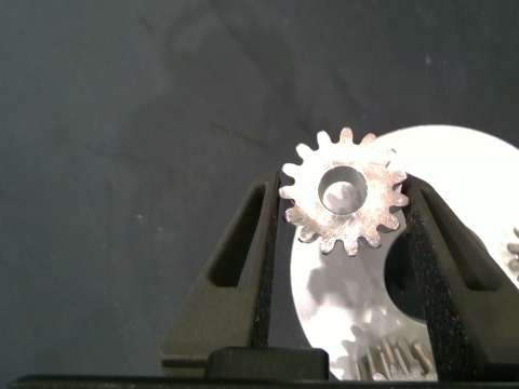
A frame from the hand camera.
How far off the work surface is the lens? 175 millimeters
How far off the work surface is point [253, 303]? 102 millimeters
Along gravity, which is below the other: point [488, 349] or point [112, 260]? Point [112, 260]
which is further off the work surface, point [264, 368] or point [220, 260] Point [264, 368]
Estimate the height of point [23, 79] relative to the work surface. 0 millimeters
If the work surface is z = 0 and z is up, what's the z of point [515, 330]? 105 millimeters
